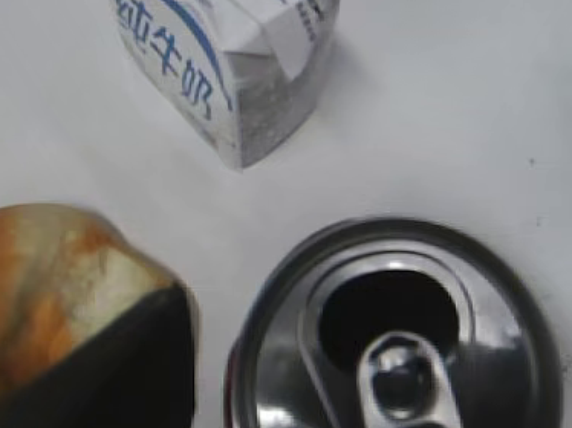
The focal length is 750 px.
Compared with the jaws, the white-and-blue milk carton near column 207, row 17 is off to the left.
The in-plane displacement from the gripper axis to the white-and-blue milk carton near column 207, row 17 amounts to 0.049 metres to the left and 0.038 metres up.
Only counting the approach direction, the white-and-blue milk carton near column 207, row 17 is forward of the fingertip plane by 0.084 metres.
